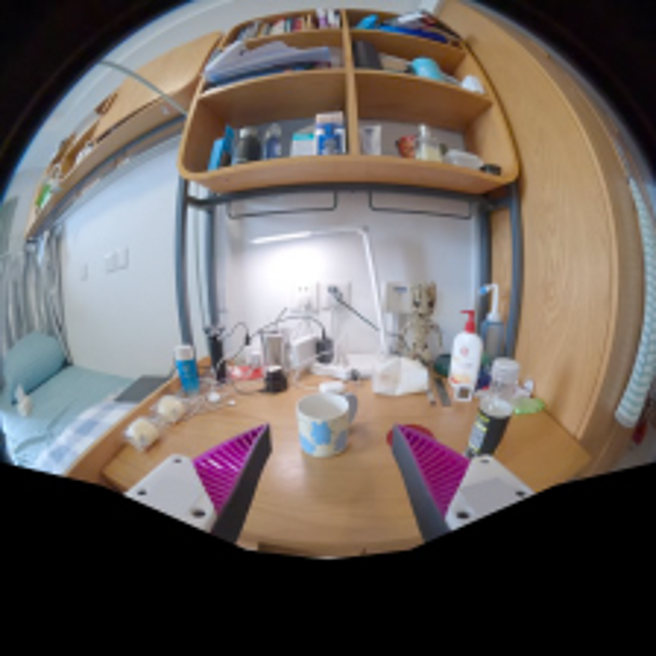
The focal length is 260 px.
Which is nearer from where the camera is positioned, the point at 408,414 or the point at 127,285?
the point at 408,414

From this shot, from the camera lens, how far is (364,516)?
0.259 metres

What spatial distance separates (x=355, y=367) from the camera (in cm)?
70.6

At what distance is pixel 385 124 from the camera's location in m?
0.617

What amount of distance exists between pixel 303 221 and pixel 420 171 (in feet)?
1.260

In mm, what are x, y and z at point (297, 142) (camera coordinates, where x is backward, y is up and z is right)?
(-512, 461, -81)

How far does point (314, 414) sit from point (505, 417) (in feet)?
1.017

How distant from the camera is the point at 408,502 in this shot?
10.82 inches

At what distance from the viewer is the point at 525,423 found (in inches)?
15.29

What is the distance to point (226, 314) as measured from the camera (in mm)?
807

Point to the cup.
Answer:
[323, 420]

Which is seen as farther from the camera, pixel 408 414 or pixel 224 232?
pixel 224 232

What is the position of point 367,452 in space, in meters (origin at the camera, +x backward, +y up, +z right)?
(-0.391, -0.212, 0.064)

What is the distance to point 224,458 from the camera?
99mm

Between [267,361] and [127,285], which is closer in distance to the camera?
[267,361]

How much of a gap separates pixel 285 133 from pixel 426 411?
867 mm

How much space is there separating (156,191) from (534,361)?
1.358 m

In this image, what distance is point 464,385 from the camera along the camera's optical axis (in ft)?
1.732
